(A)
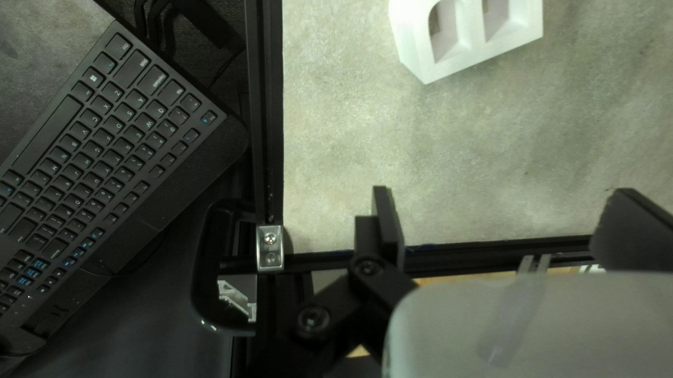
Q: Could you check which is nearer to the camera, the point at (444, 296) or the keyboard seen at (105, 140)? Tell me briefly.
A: Should be the point at (444, 296).
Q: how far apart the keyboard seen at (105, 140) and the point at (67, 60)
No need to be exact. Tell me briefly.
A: Close to 79 millimetres.
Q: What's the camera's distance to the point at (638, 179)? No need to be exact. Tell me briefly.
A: Close to 316 millimetres.
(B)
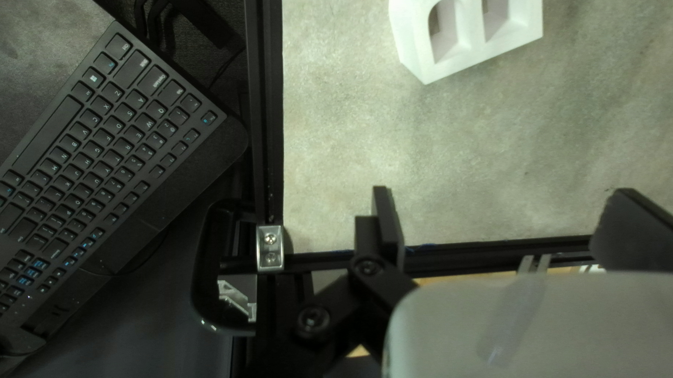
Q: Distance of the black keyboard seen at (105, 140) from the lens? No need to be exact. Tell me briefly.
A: Maybe 386 millimetres.
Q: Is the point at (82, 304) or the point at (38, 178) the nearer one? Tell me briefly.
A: The point at (38, 178) sits closer.
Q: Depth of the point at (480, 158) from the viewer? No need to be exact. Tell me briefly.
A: Roughly 277 millimetres from the viewpoint.
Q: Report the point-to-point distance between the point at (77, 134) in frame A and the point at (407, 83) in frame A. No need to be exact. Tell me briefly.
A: I'd say 340 millimetres.
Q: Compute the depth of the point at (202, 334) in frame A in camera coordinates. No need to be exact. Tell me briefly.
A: Depth: 677 millimetres.
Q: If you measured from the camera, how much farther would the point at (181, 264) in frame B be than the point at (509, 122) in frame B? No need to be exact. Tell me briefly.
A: by 539 millimetres
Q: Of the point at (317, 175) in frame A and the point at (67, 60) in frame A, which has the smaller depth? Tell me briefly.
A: It looks like the point at (317, 175) in frame A is nearer.
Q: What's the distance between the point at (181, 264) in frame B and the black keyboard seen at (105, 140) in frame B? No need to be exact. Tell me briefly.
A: Around 476 millimetres, point to point.
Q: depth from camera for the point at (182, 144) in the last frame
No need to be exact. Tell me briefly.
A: Its depth is about 400 millimetres.
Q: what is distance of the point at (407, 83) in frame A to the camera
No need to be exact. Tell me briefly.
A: The camera is 234 millimetres from the point at (407, 83) in frame A.
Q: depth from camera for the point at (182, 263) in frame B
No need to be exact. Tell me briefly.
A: Looks like 805 millimetres.
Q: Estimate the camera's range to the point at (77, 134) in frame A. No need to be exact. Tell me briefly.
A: About 380 millimetres from the camera.
